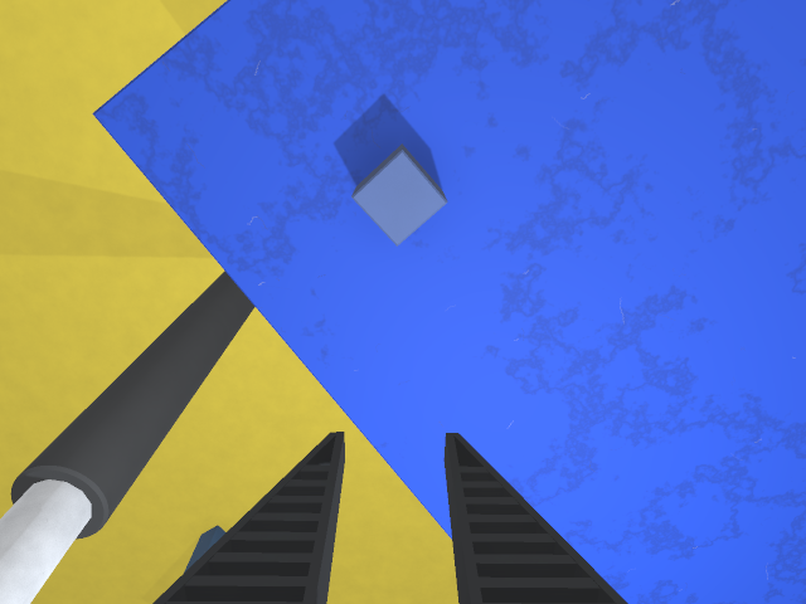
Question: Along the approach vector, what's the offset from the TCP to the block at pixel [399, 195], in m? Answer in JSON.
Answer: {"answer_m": 0.256}

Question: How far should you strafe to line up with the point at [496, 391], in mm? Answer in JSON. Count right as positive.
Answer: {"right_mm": 88}

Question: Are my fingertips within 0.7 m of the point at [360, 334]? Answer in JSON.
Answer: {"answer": true}

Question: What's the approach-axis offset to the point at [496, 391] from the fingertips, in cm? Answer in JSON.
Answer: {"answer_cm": 29.7}

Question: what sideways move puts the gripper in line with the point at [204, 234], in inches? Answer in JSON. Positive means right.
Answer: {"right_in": -6.1}

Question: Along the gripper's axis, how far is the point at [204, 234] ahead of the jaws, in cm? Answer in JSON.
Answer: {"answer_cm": 30.2}

